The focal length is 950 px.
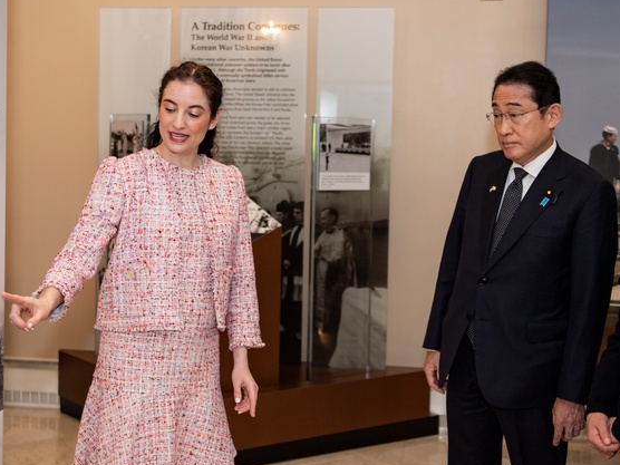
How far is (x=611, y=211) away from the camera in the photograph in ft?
9.78

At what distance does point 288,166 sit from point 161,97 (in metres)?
2.91

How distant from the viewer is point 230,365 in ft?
16.4

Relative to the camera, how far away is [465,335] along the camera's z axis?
3148 millimetres

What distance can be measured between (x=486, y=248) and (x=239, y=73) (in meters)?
3.12

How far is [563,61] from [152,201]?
11.6 feet

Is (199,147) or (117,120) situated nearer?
(199,147)

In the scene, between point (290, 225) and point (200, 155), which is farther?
point (290, 225)

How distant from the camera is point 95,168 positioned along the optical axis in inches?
242

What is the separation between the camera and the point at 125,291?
112 inches

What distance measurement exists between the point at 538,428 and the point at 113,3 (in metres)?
4.19

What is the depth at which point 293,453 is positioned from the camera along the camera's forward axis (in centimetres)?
526

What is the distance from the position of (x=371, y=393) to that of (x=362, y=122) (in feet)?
5.18

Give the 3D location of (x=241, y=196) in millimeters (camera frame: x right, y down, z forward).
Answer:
(-225, -117, 3103)

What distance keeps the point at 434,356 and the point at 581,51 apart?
2961 mm

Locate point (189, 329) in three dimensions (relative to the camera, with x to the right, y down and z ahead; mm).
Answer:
(-370, 296, 2903)

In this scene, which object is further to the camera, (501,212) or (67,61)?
(67,61)

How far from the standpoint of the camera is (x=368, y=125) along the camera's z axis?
5622 mm

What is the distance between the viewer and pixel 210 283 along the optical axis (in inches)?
117

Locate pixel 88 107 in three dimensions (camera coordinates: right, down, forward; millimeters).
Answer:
(-1453, -819, 6168)

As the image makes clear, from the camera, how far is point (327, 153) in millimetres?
5553
